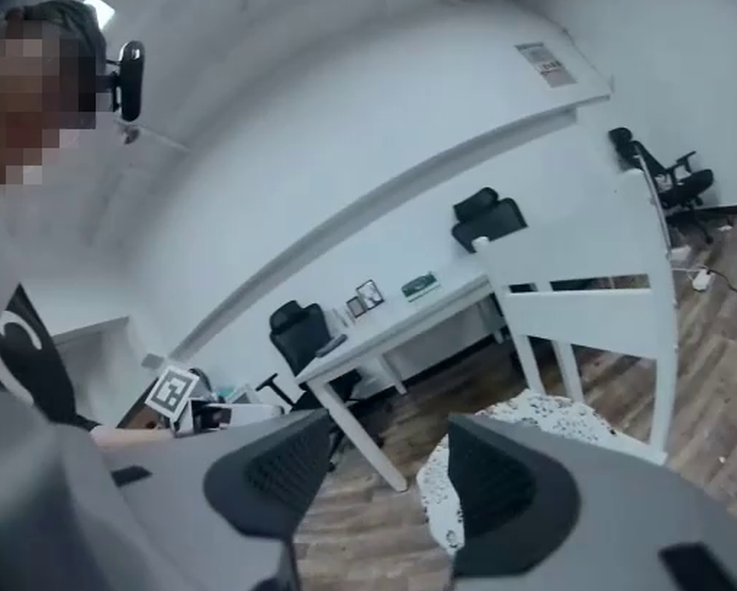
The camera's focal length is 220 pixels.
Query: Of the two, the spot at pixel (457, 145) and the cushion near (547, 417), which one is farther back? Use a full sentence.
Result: Between the spot at pixel (457, 145) and the cushion near (547, 417), the object deeper in the scene is the spot at pixel (457, 145).
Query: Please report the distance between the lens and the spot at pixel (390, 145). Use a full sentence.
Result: The spot at pixel (390, 145) lies at roughly 4.7 ft from the camera.
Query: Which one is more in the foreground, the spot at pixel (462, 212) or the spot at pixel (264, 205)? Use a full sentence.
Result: Of the two, the spot at pixel (462, 212) and the spot at pixel (264, 205), the one nearest the camera is the spot at pixel (462, 212).
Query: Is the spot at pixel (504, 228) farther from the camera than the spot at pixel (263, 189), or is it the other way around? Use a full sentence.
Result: Looking at the spot at pixel (504, 228) and the spot at pixel (263, 189), the one further back is the spot at pixel (263, 189).
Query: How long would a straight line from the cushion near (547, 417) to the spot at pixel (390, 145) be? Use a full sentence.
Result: Measured in 3D, the distance from the cushion near (547, 417) to the spot at pixel (390, 145) is 5.8 ft.
